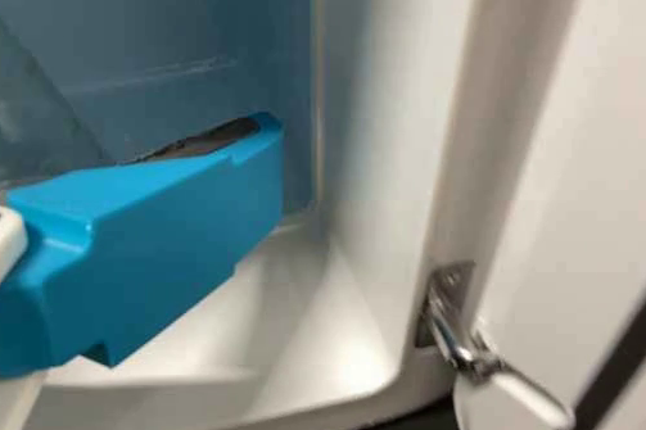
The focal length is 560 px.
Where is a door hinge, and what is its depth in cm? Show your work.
Position in the image: (441, 330)
Edges: (435, 269), (466, 376)
Span in the image = √((466 − 435)² + (376 − 269)²) = 111 px
Physical span ≈ 2.8 cm
Depth = focal length × physical span ÷ span in the image = 560 × 2.8 ÷ 111 = 14.1 cm
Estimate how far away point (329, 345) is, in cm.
17.9
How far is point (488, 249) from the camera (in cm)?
12.7
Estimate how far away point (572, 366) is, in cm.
11.8
